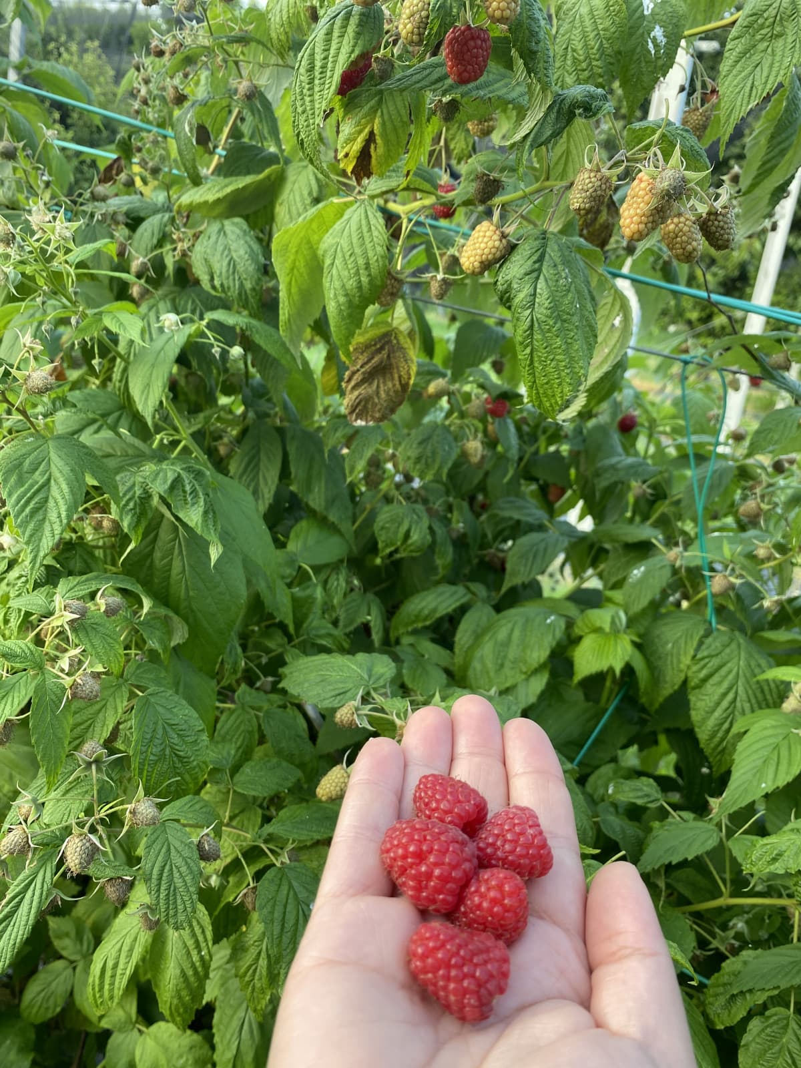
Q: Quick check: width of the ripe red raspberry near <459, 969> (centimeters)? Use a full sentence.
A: Width-wise, the ripe red raspberry near <459, 969> comes in at 2.2 cm.
